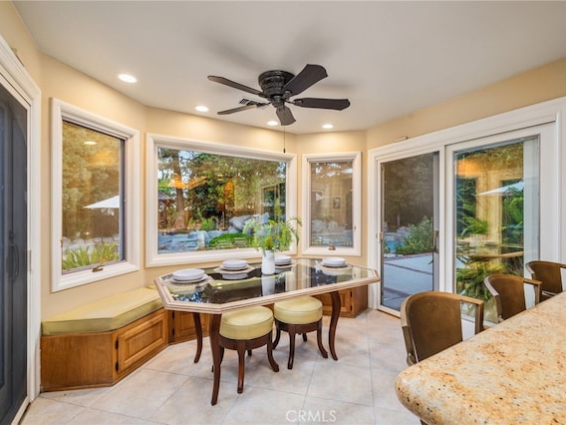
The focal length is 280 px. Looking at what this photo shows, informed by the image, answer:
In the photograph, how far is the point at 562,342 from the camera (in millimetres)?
798

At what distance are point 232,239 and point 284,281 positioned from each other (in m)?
1.81

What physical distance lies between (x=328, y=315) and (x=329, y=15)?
10.7 feet

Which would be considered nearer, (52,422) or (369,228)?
(52,422)

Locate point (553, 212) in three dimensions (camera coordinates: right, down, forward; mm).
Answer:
(2305, 5, 2262)

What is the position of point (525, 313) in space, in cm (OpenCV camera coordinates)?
(94, 39, 104)

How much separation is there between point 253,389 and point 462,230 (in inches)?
105

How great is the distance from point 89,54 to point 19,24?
16.6 inches

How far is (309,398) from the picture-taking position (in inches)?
81.6

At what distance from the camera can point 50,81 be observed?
92.0 inches

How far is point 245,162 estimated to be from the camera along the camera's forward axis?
408 centimetres

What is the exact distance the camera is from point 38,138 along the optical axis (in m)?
2.16

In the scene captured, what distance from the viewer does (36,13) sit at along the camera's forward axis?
6.08ft

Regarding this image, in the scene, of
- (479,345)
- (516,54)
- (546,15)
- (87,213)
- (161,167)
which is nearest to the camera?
(479,345)

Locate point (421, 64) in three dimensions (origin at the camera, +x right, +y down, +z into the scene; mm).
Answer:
(1182, -1263, 2313)

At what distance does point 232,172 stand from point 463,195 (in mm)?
2931

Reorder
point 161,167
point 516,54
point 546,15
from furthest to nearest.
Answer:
1. point 161,167
2. point 516,54
3. point 546,15

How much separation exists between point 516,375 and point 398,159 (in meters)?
3.37

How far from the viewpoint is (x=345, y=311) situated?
12.2 feet

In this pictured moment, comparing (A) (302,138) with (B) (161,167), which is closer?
(B) (161,167)

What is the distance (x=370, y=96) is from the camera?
2947 mm

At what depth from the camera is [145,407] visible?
2.03 meters

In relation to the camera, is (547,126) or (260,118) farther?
(260,118)
